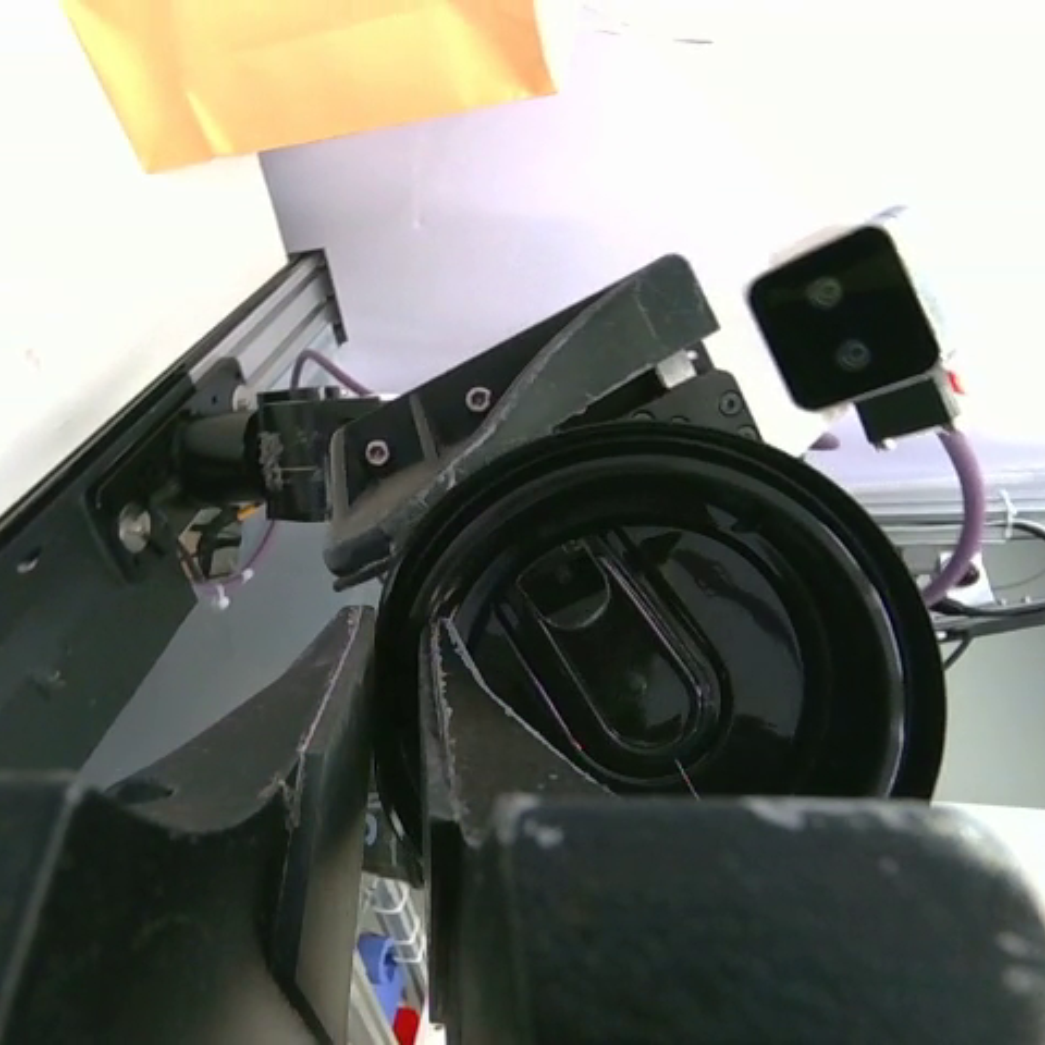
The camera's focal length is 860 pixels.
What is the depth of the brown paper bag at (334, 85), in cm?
51.9
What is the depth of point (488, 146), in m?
0.71
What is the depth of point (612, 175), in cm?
70.1
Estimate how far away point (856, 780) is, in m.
0.14
